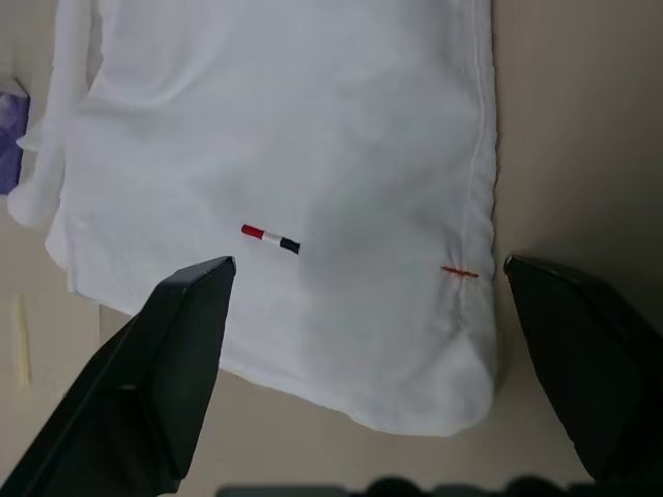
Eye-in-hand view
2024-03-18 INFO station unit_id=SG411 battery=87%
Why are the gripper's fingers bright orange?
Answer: They aren't orange; the gripper's fingers are black.
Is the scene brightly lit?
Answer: No, the lighting is fairly dim, with shadows toward the right side.
Where along the depth axis is the point at column 412, row 116, counting from the camera?
Answer: 10.1cm.
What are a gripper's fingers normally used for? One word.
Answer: Grasping
Tell which is farther away: the point at column 143, row 232 or the point at column 622, row 129.
Answer: The point at column 143, row 232.
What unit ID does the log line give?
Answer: SG411
I want to know how far the small striped tag at pixel column 270, row 238 is from the camera.
Answer: 13.6cm.
depth of the point at column 651, row 167
Answer: 7.9cm.
